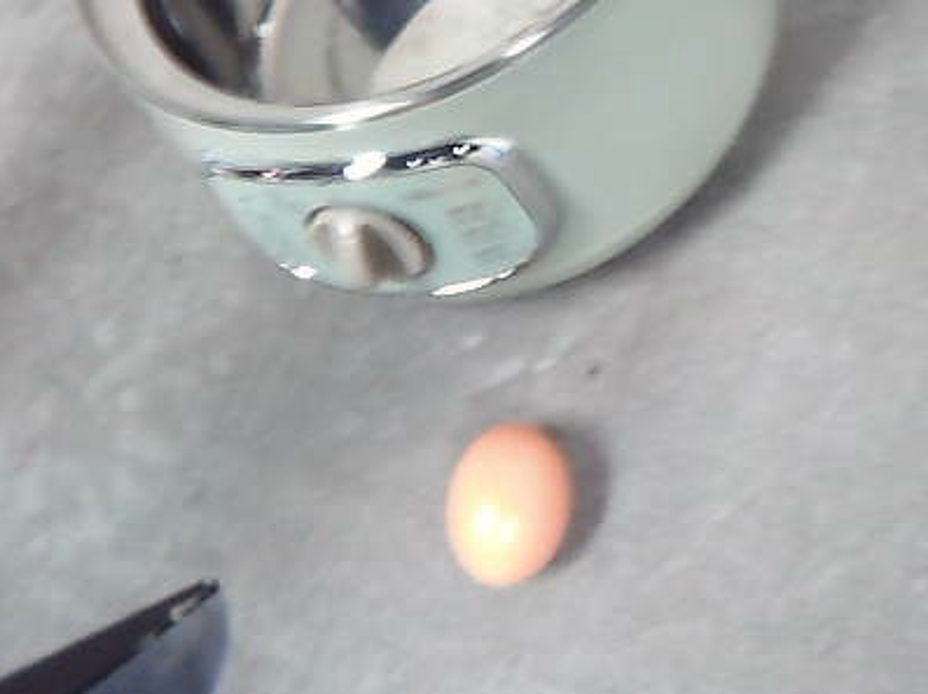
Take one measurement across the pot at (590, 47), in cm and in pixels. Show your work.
True size ≈ 22.4 cm
Edge pixels: (118, 73), (763, 73)
Apparent size = 763 - 118 = 645 px
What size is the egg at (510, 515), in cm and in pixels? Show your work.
True size ≈ 5.7 cm
Edge pixels: (510, 424), (510, 585)
Apparent size = 585 - 424 = 161 px
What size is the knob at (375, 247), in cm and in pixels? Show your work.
True size ≈ 3.9 cm
Edge pixels: (316, 247), (428, 247)
Apparent size = 428 - 316 = 112 px
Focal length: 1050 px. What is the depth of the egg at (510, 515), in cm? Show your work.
Distance from the camera = focal length * true size / apparent size = 1050 * 5.7 / 161 = 37.2 cm
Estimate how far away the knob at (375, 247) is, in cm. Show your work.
Distance from the camera = focal length * true size / apparent size = 1050 * 3.9 / 112 = 36.6 cm
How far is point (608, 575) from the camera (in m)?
0.382
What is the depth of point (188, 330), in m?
0.472
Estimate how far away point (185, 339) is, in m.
0.470
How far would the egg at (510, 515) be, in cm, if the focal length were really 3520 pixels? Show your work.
Distance from the camera = focal length * true size / apparent size = 3520 * 5.7 / 161 = 124.6 cm
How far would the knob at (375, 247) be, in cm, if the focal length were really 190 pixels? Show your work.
Distance from the camera = focal length * true size / apparent size = 190 * 3.9 / 112 = 6.6 cm
